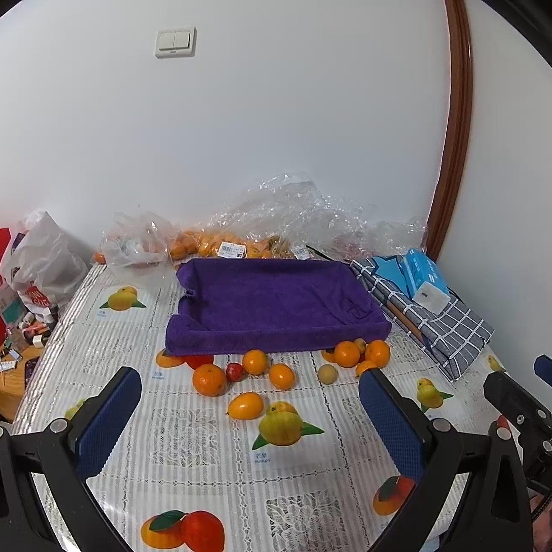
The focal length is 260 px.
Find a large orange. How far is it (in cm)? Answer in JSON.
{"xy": [209, 378], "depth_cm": 29.8}
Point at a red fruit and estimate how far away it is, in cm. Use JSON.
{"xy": [190, 361], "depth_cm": 34.8}
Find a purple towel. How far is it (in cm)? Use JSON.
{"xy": [239, 305], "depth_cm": 45.4}
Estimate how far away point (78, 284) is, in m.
0.56
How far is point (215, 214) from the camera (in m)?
0.62
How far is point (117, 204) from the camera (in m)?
0.58
